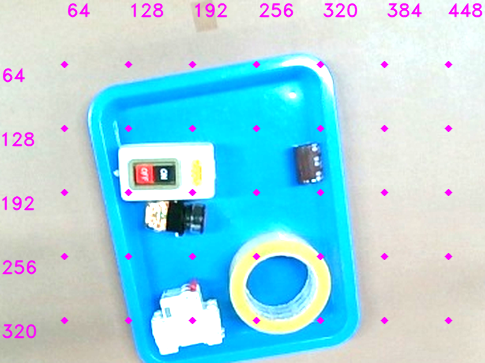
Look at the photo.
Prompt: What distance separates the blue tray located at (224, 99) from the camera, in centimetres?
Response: 58.6 centimeters

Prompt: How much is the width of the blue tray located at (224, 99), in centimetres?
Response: 26.4 centimeters

